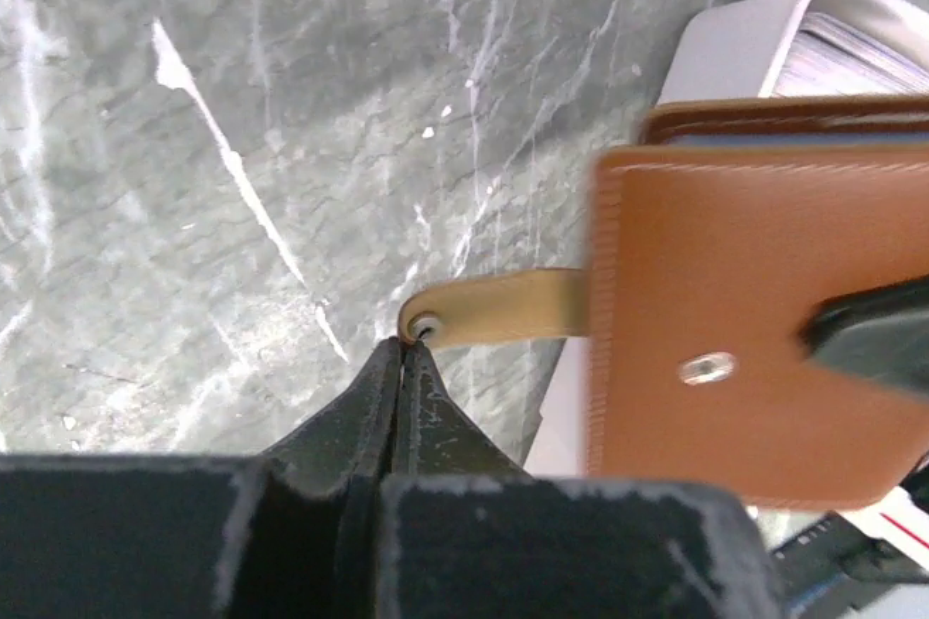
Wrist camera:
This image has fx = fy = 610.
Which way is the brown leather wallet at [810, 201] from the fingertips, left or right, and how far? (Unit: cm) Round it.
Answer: right: 7 cm
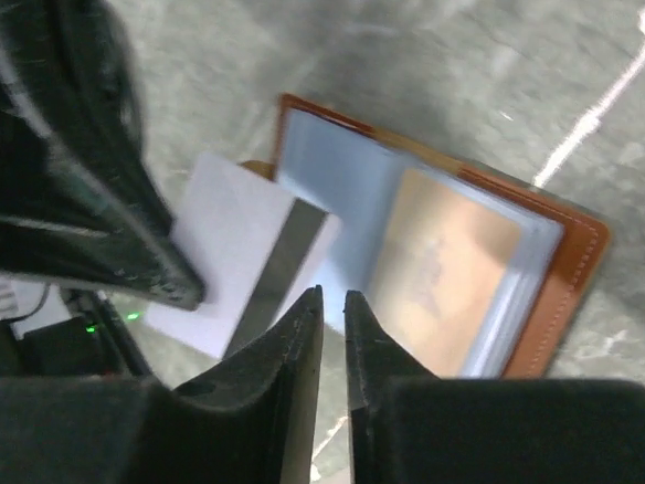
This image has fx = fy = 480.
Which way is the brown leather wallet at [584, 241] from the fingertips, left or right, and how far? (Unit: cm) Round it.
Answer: right: 8 cm
